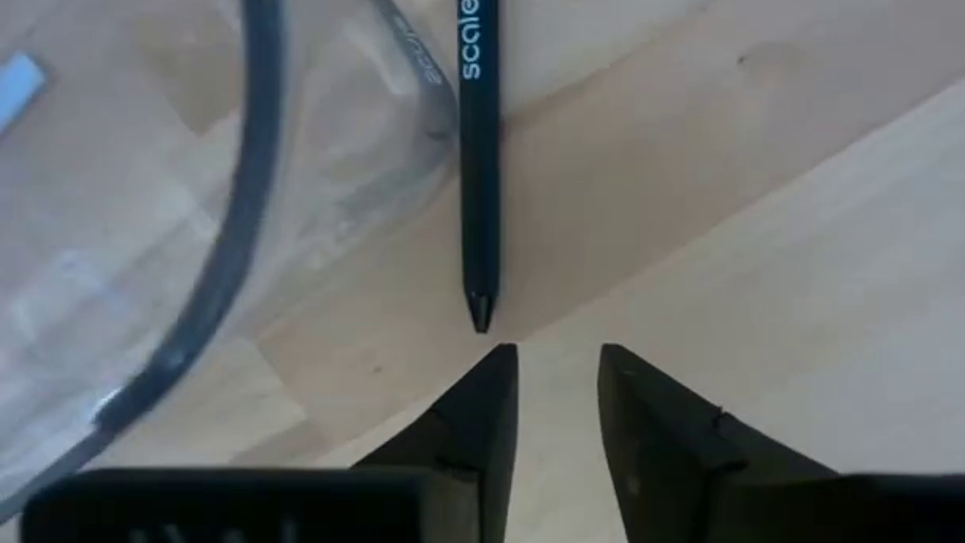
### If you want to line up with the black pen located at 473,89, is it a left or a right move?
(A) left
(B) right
(A) left

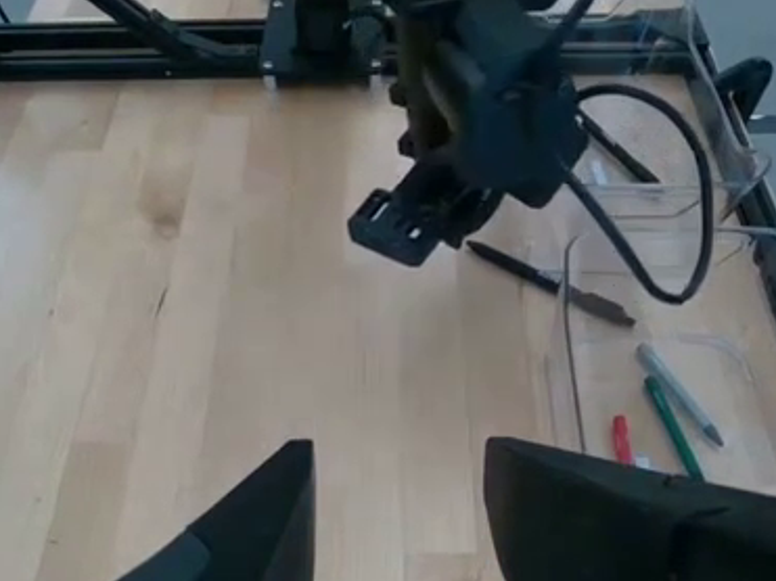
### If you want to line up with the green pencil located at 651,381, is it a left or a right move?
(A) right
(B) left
(A) right

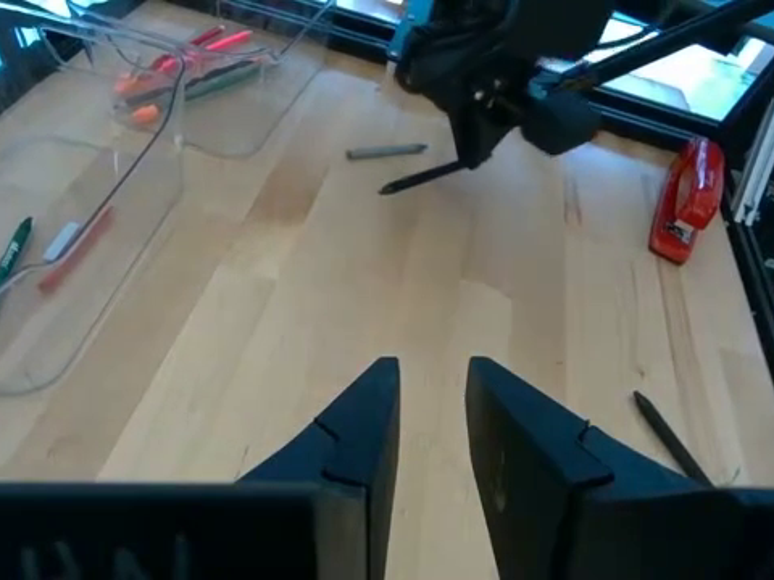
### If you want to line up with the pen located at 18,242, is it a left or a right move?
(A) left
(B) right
(A) left

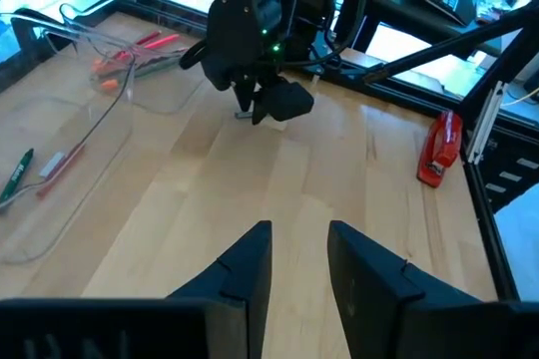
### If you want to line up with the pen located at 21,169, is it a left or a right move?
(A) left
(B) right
(A) left

